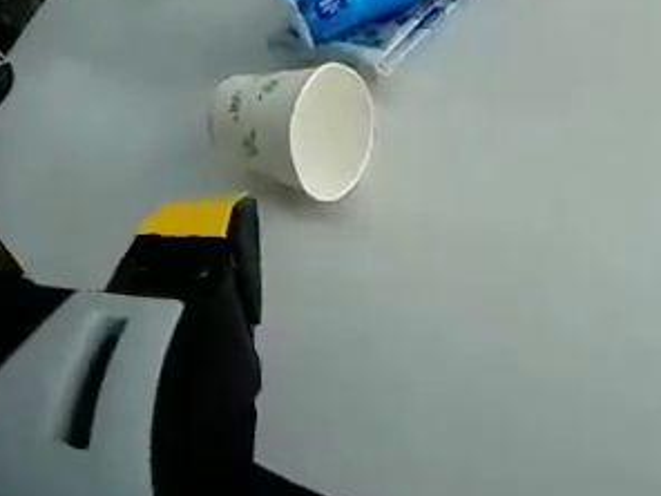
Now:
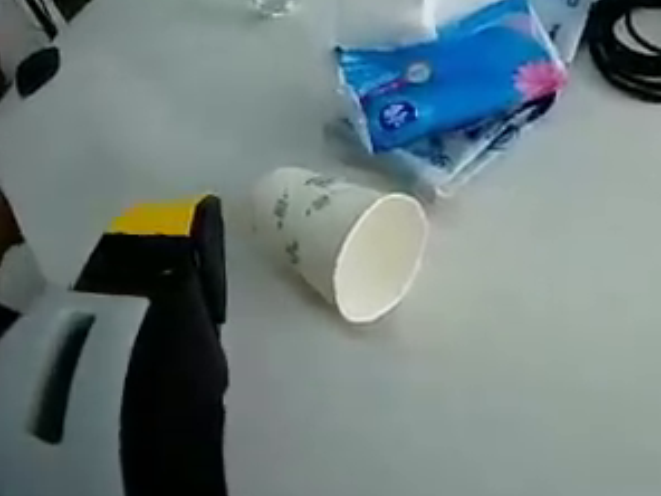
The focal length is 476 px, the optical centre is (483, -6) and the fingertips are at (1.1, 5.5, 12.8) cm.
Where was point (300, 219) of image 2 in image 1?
[254, 106]
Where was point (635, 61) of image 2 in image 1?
out of view
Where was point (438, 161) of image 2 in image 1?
[375, 45]
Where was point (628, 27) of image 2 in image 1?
out of view
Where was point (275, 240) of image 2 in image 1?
[234, 136]
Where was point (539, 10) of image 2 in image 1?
out of view
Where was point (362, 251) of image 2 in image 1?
[312, 120]
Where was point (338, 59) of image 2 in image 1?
out of view
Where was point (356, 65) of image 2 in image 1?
out of view
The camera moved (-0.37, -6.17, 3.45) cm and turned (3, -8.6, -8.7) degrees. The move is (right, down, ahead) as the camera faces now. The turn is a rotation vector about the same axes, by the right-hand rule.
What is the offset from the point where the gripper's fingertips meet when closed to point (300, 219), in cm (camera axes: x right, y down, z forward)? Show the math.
Same point in image 1: (254, 106)
Lens distortion: too large to triangulate
Depth: about 21.7 cm
Right of the camera: about -9.6 cm
Down from the camera: about 11.9 cm
From the fingertips = (right, down, depth) - fingertips = (-9.6, 11.9, 21.7) - (1.1, 5.5, 12.8) = (-10.7, 6.4, 8.9) cm
Is that point where the fingertips would close? no
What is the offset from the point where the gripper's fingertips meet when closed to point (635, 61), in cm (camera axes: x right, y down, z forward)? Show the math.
Same point in image 1: out of view, so can't triangulate
Depth: about 33.2 cm
Right of the camera: about 11.1 cm
Down from the camera: about 4.9 cm
From the fingertips = (right, down, depth) - fingertips = (11.1, 4.9, 33.2) - (1.1, 5.5, 12.8) = (10.0, -0.6, 20.4) cm
Is that point where the fingertips would close? no
